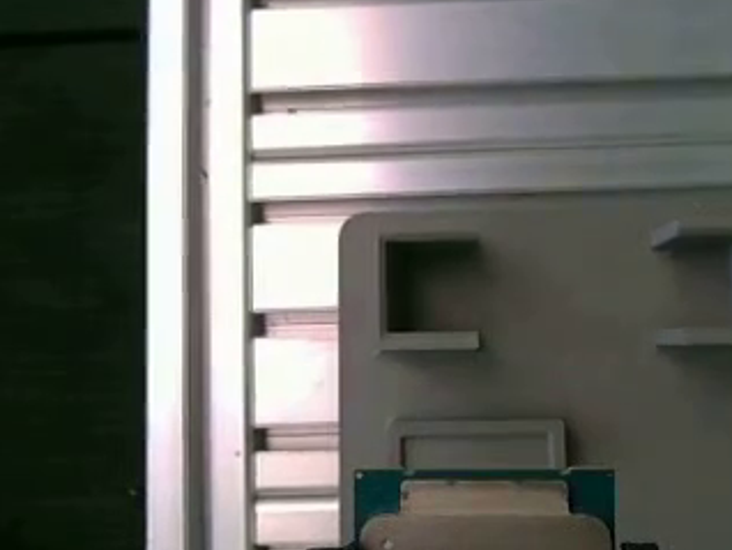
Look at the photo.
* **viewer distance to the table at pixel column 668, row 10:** 32.0 centimeters
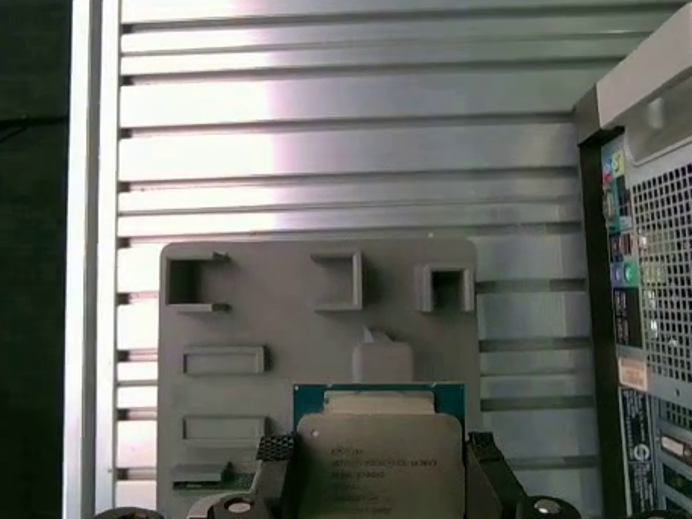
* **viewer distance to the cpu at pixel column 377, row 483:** 15.5 centimeters
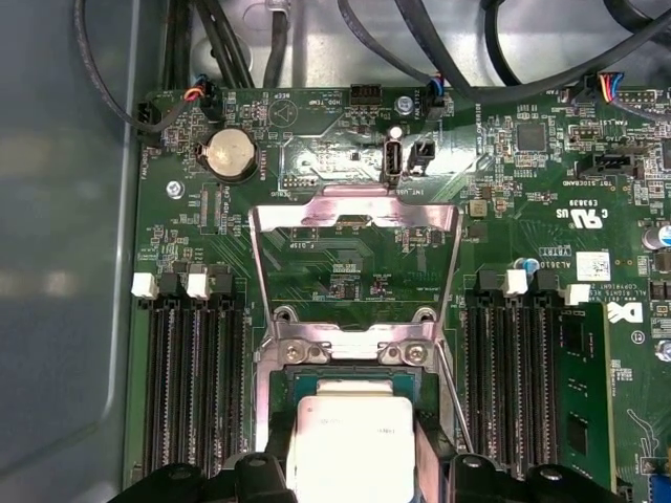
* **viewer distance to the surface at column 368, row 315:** 16.4 centimeters
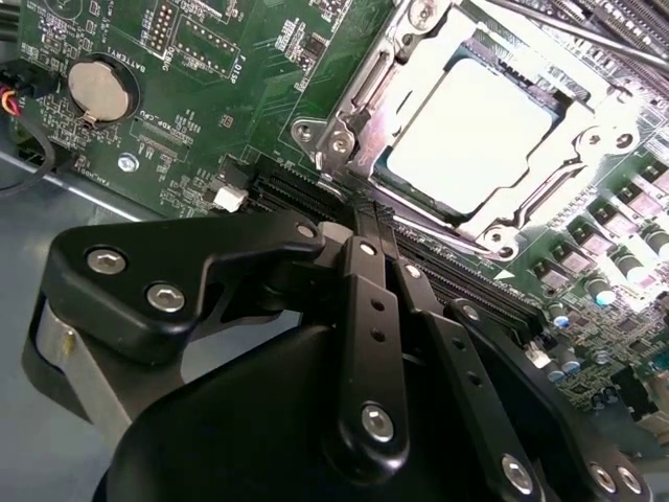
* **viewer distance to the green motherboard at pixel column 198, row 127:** 14.8 centimeters
